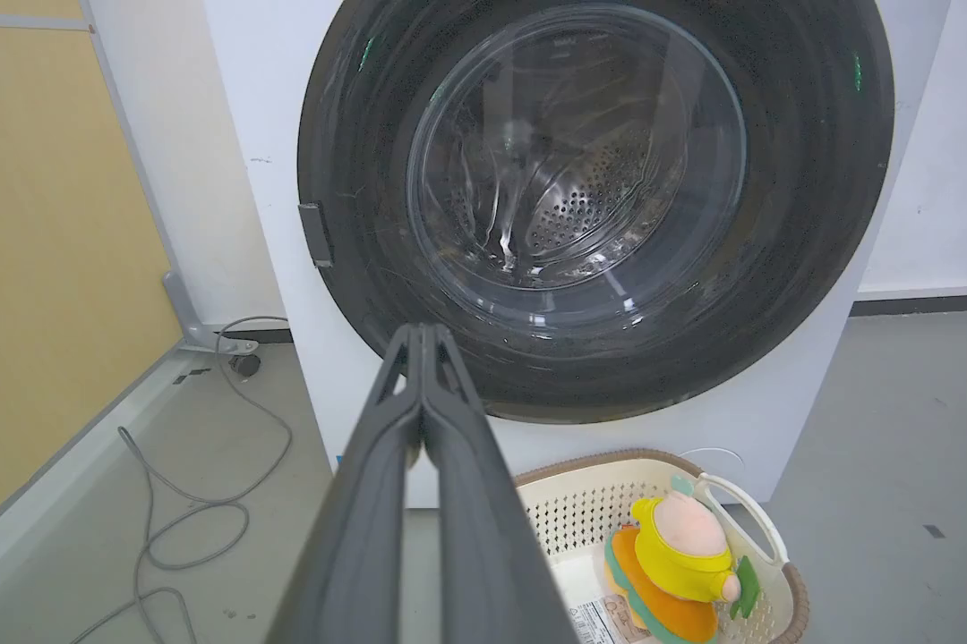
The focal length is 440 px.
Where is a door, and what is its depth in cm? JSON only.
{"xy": [812, 216], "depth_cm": 36.3}
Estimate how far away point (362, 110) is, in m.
0.37
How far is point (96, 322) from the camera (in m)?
0.86
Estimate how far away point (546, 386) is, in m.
0.48
